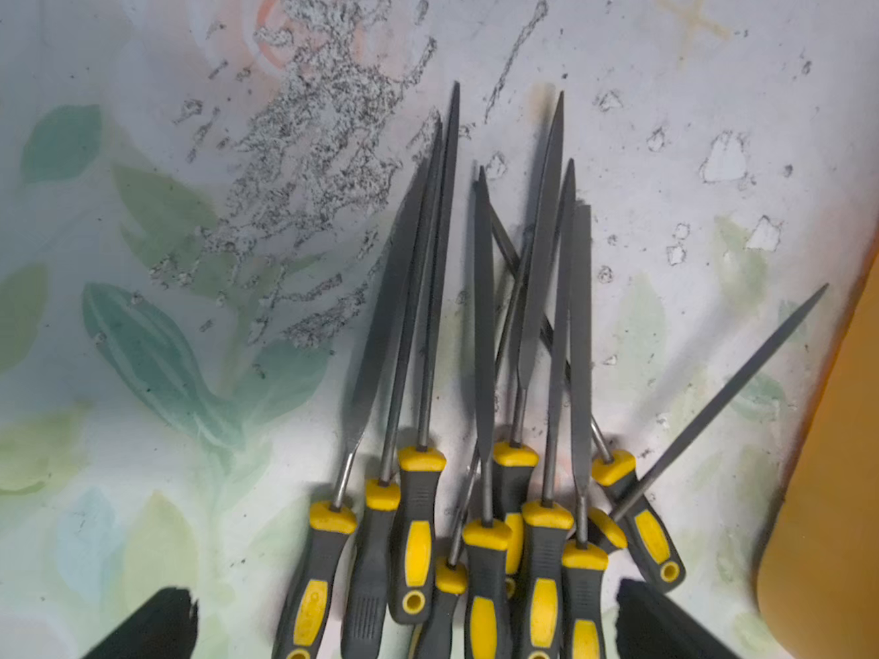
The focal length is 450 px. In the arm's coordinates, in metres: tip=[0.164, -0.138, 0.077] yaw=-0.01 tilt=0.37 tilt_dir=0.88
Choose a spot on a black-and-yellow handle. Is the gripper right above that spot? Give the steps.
Black-and-yellow handle: pixel (419, 463)
Where the gripper would land: (362, 448)
Offset right in the image ≈ 0.019 m
Offset up in the image ≈ -0.004 m
Image right, in the arm's axes = (cos(yaw), sin(yaw)) = (cos(-0.01), sin(-0.01)) = (1.000, -0.010)
Image up, in the arm's axes = (-sin(yaw), cos(yaw)) = (0.010, 1.000)
Move = offset right × image right + offset up × image up = 0.019 × (1.000, -0.010) + (-0.004) × (0.010, 1.000) = (0.019, -0.004) m
Target = tip + move = (0.164, -0.138) + (0.019, -0.004) = (0.183, -0.142) m
Length of the move = √(0.019² + (-0.004)²) = 0.019 m
Lined up (within 0.02 m)? 0.019 < 0.02, so yes
